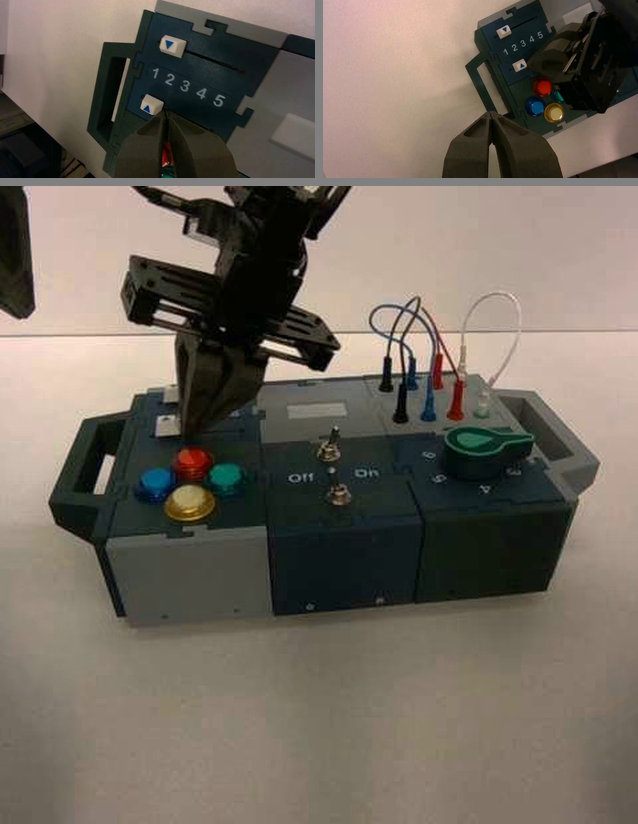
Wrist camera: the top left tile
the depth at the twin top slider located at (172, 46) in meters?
0.119 m.
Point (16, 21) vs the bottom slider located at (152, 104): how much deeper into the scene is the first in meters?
0.226 m.
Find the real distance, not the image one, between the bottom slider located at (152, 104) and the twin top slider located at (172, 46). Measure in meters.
0.053 m.
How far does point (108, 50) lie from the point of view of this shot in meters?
0.162 m.
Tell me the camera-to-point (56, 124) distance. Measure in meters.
0.374 m.
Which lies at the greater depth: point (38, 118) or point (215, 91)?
Point (38, 118).
